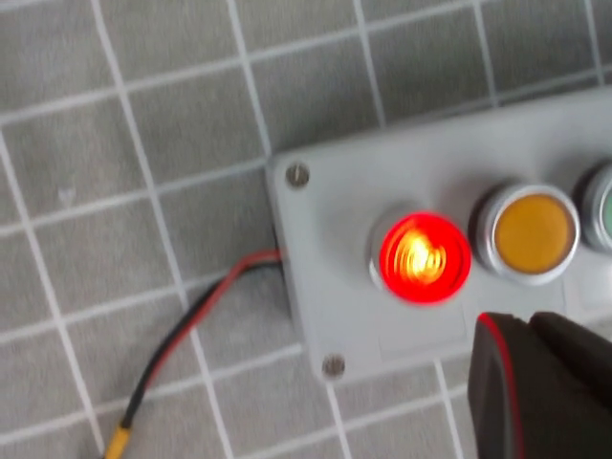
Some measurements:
Would the button switch make it through a 1.2cm-wide passage? Answer in JSON.
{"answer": false}
Q: distance between the button switch at (424, 257) and the orange button at (533, 233) in cm? Answer in JSON.
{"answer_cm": 3}
Tell me the distance from the viewpoint to the box. (in cm) Answer in JSON.
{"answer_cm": 17}
